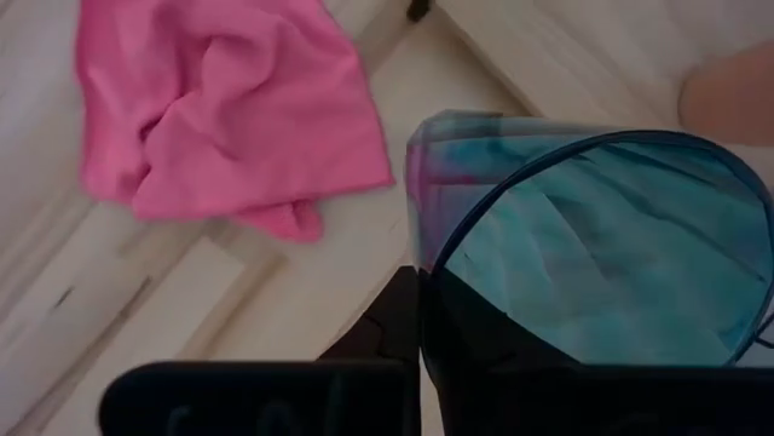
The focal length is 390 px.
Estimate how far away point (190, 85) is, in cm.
27.8
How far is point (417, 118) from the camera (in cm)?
31.9
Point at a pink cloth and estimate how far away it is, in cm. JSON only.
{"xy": [235, 131], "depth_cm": 27.4}
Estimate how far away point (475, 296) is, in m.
0.09
